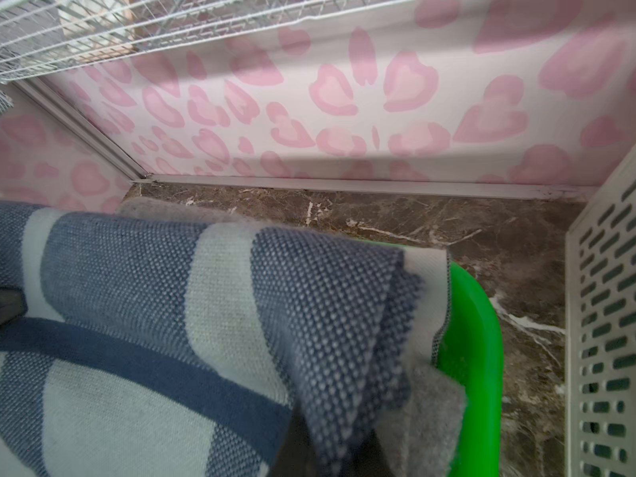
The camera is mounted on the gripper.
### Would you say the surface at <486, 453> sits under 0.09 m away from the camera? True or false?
False

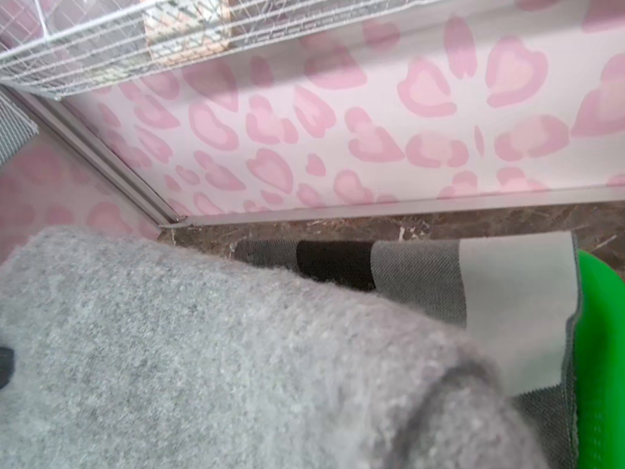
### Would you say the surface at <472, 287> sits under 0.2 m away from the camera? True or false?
False

